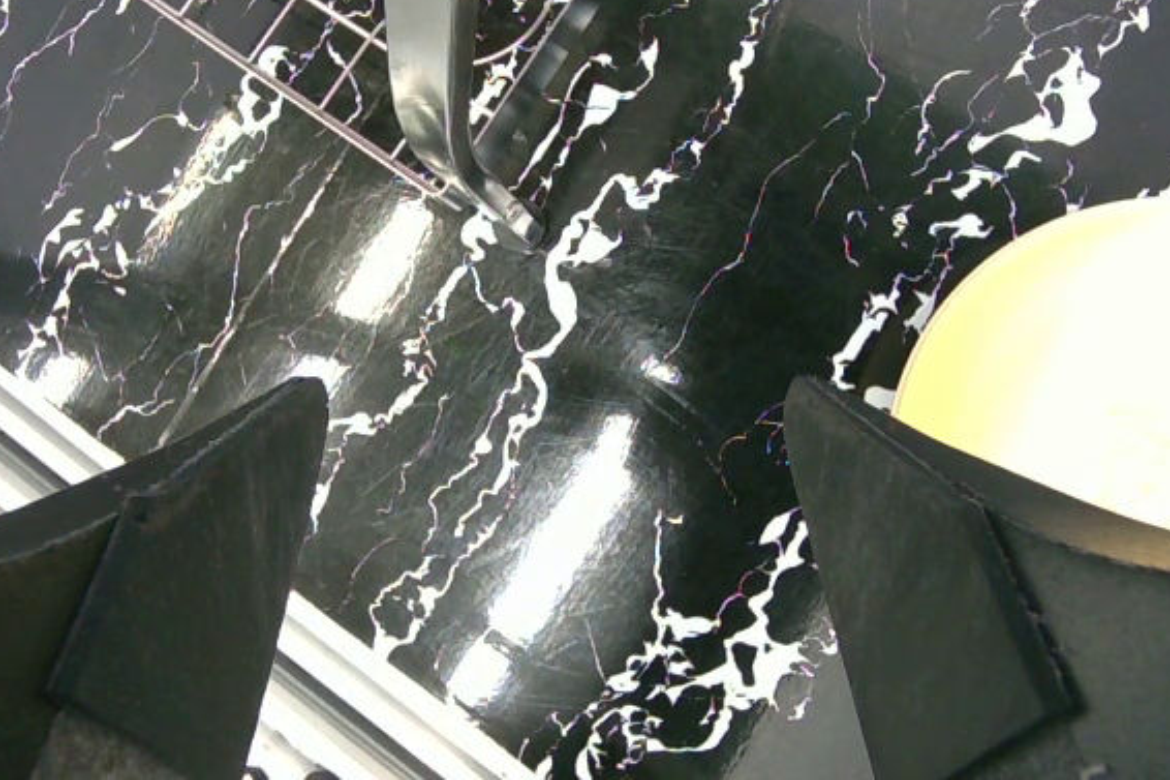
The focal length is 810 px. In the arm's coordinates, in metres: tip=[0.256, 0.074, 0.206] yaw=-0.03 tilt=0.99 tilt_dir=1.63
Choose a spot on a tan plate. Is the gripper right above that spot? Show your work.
Tan plate: pixel (1065, 365)
Going straight down, the gripper lands at: (623, 392)
Offset right in the image ≈ 0.169 m
Offset up in the image ≈ 0.008 m
Image right, in the arm's axes = (cos(yaw), sin(yaw)) = (cos(-0.03), sin(-0.03)) = (1.000, -0.030)
Image up, in the arm's axes = (-sin(yaw), cos(yaw)) = (0.030, 1.000)
Move = offset right · image right + offset up · image up = 0.169 · (1.000, -0.030) + 0.008 · (0.030, 1.000) = (0.169, 0.003) m
Target = tip + move = (0.256, 0.074) + (0.169, 0.003) = (0.425, 0.077) m
Length of the move = √(0.169² + 0.003²) = 0.169 m
Lined up (within 0.02 m)? 0.169 ≥ 0.02, so no
